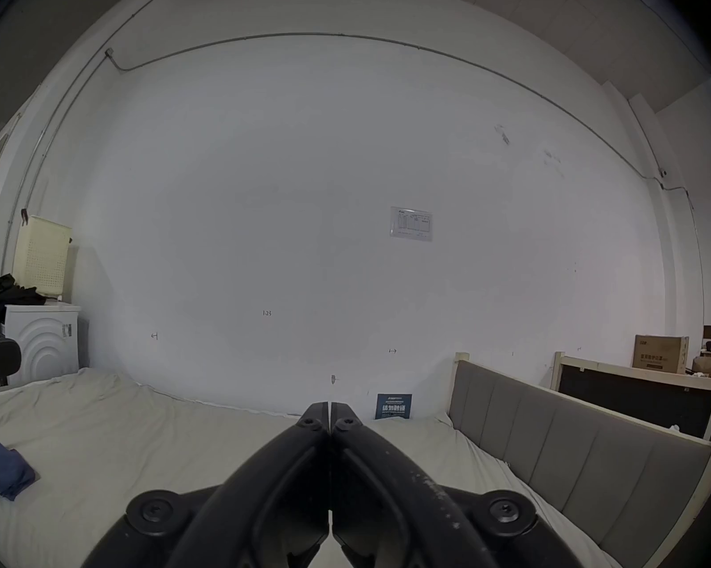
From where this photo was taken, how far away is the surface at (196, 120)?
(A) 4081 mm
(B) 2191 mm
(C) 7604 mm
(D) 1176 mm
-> D
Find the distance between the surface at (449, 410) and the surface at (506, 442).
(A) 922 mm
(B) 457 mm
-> B
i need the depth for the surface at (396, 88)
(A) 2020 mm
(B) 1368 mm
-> B
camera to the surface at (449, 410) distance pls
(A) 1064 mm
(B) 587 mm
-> A
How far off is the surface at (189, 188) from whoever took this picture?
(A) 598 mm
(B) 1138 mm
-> B
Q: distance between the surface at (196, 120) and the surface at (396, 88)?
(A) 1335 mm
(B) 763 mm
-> A
